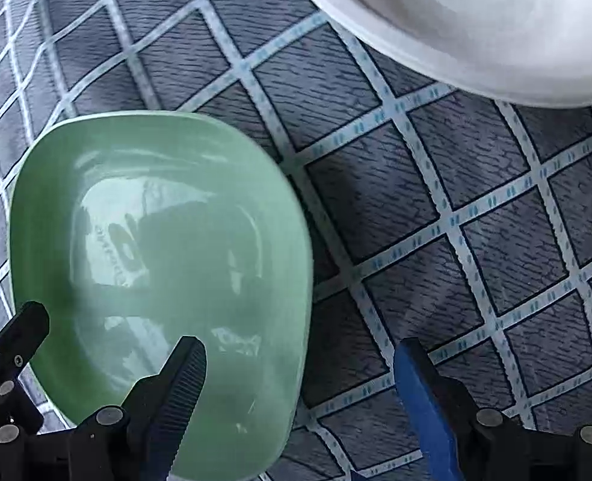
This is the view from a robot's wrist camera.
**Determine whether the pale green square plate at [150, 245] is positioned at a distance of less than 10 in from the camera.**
Yes.

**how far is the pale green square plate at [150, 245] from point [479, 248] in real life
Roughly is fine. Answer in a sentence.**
A straight line from point [479, 248] to the pale green square plate at [150, 245] would be 5 in long.

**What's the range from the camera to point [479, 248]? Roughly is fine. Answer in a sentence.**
Measured from the camera, point [479, 248] is 5 in away.

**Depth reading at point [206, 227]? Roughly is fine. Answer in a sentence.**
Looking through the camera, point [206, 227] is about 5 in away.

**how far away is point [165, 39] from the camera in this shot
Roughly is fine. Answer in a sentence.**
Relative to the camera, point [165, 39] sits at a depth of 5 in.

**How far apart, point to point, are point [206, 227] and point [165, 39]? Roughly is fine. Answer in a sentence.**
The distance separating point [206, 227] and point [165, 39] is roughly 3 in.

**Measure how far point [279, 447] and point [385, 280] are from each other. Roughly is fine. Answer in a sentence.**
The straight-line distance between point [279, 447] and point [385, 280] is 3 in.

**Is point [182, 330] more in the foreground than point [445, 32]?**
No.

